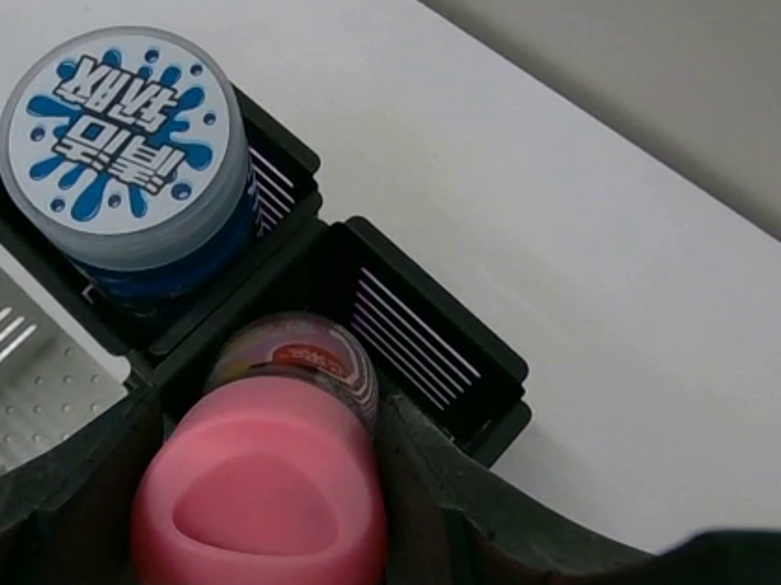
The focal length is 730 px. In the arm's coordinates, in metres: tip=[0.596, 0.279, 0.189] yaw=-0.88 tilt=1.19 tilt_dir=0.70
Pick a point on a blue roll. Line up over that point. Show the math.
Blue roll: at (122, 142)
Going straight down, the gripper lands at: (267, 407)
Offset right in the image ≈ -0.039 m
Offset up in the image ≈ 0.072 m
Image right, in the arm's axes = (cos(yaw), sin(yaw)) = (cos(-0.88), sin(-0.88)) = (0.637, -0.771)
Image up, in the arm's axes = (-sin(yaw), cos(yaw)) = (0.771, 0.637)
Move = offset right × image right + offset up × image up = -0.039 × (0.637, -0.771) + 0.072 × (0.771, 0.637) = (0.031, 0.076) m
Goal = tip + move = (0.596, 0.279) + (0.031, 0.076) = (0.627, 0.355) m
Distance to move = √(0.031² + 0.076²) = 0.082 m
Lined up before moving (within 0.02 m)? 0.082 ≥ 0.02, so no
